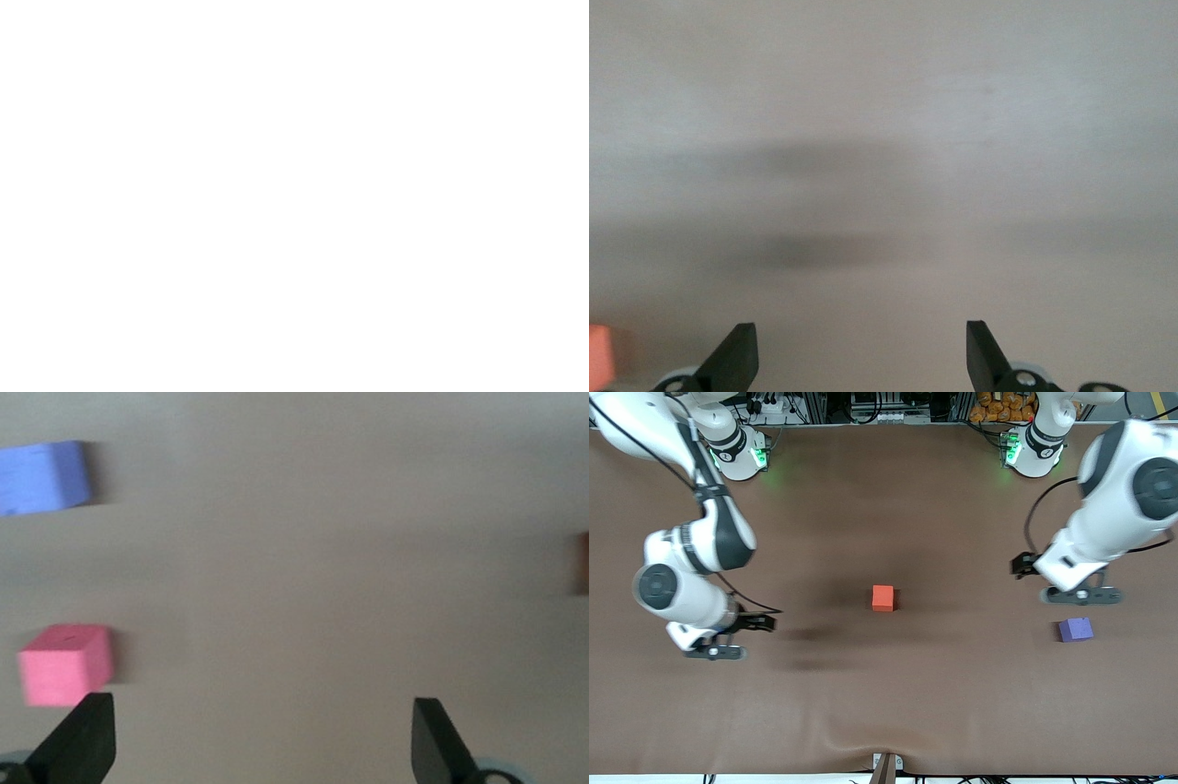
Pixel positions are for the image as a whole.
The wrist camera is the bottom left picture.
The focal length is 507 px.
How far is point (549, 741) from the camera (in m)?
0.552
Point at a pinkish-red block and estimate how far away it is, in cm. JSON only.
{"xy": [68, 664], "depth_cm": 48.1}
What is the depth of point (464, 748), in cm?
12.1
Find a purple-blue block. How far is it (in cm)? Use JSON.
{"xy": [34, 475], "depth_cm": 43.5}
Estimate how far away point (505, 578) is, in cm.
50.8
